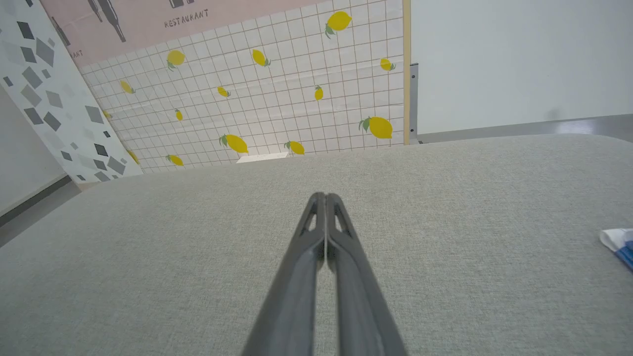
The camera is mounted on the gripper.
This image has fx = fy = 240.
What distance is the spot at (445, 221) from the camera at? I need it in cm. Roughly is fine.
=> Approx. 24 centimeters
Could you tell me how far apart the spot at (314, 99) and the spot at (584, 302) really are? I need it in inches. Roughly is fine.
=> Approx. 32 inches
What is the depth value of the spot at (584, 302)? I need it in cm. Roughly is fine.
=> Approx. 16 centimeters
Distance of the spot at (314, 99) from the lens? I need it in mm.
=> Approx. 866 millimeters
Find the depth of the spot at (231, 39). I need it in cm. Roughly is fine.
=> Approx. 80 centimeters
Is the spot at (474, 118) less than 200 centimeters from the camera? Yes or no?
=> Yes
